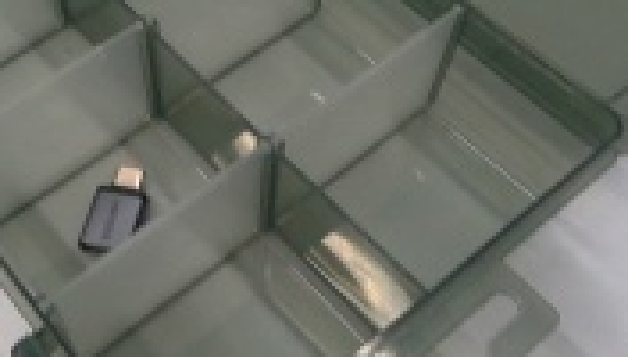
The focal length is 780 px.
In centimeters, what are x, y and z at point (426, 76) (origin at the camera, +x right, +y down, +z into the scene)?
(2.9, -2.7, 21.5)

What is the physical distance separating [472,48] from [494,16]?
52 mm

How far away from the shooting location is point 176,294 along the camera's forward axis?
0.198 m

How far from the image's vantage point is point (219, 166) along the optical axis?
0.211 metres

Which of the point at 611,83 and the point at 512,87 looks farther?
the point at 611,83

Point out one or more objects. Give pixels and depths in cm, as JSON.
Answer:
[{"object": "small dark adapter", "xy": [115, 208], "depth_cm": 20.3}]

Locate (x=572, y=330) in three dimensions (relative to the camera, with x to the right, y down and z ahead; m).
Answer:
(0.063, 0.038, 0.207)

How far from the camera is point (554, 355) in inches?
7.98

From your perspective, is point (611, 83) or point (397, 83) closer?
point (397, 83)

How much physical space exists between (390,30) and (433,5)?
0.038 metres

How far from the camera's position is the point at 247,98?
0.234 metres

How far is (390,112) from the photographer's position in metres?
0.218

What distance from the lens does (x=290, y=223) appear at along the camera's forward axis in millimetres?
195

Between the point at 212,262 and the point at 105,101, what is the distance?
0.169 ft

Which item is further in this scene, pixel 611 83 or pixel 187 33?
pixel 611 83

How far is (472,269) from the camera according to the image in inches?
6.60

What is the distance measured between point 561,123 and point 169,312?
107mm

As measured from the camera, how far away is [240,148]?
19.1 cm
